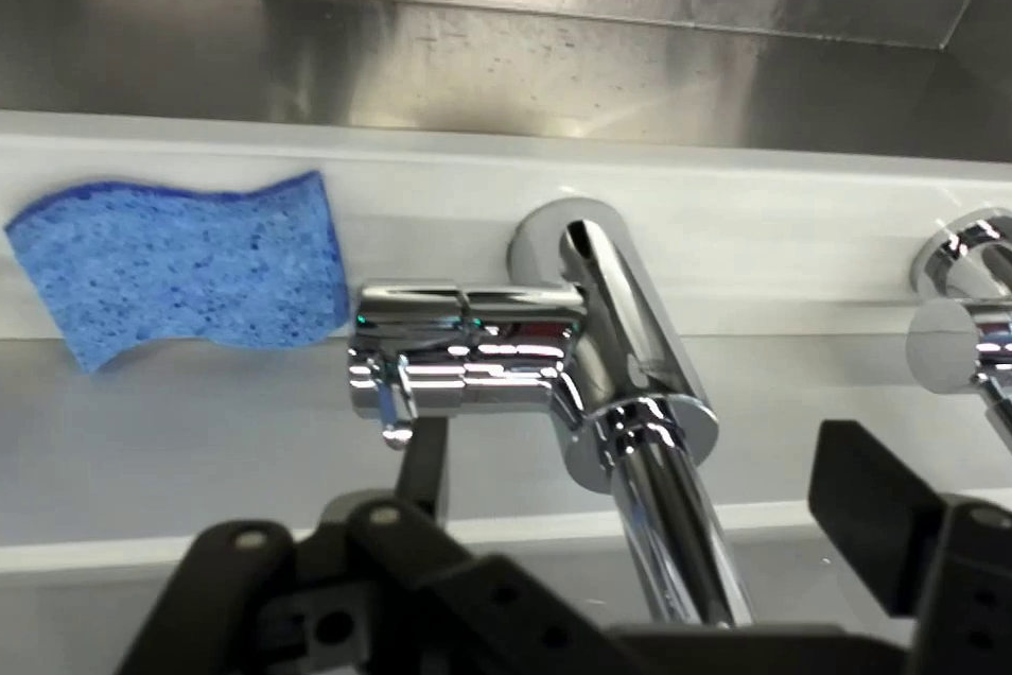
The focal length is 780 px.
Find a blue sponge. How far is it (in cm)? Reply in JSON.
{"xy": [161, 263], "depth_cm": 28.4}
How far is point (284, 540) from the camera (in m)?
0.111
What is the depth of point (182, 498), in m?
0.282
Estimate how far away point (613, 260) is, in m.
0.296
